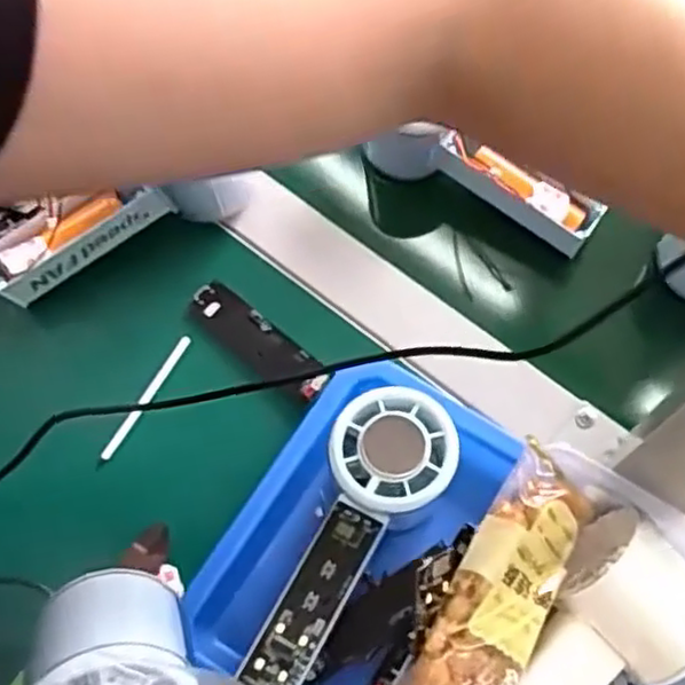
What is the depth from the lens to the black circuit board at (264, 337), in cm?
41.9
